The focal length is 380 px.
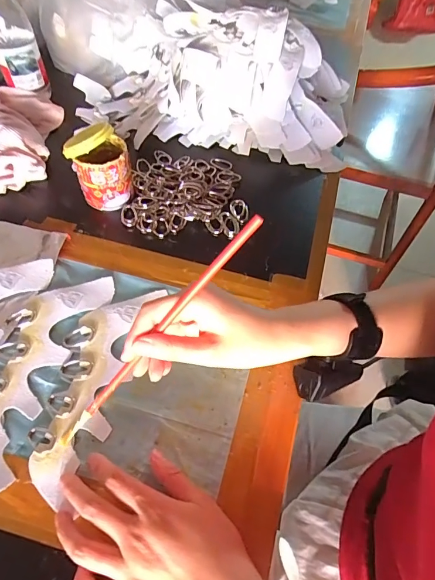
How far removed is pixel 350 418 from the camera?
56.2cm

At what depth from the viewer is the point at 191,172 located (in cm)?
53.2

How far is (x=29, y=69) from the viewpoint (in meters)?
0.567

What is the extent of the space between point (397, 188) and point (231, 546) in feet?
3.222

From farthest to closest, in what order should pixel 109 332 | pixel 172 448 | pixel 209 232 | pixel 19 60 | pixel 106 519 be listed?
pixel 19 60 > pixel 209 232 > pixel 109 332 > pixel 172 448 > pixel 106 519

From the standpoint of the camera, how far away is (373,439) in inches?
18.61

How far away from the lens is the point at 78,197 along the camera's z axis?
0.507 metres

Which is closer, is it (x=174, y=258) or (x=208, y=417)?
(x=208, y=417)

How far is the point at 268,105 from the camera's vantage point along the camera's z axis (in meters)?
0.546

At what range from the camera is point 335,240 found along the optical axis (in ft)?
5.396

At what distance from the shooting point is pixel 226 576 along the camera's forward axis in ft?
0.842

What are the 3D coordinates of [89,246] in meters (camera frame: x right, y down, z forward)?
(-0.153, -0.052, 0.461)

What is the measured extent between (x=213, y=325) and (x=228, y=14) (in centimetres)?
47.2

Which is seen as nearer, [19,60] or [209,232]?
[209,232]

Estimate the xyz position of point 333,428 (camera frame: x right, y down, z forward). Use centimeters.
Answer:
(16.5, 19.8, 54.9)

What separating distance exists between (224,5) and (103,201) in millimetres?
442

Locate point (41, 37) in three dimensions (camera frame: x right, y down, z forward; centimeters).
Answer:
(-31.2, -44.8, 68.2)

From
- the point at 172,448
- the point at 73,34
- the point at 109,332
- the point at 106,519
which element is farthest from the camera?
the point at 73,34

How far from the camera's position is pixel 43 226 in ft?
1.549

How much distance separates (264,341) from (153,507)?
0.147m

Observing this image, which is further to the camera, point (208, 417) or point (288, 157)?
point (288, 157)

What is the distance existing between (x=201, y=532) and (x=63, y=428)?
0.497 ft

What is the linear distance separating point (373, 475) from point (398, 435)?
0.241ft
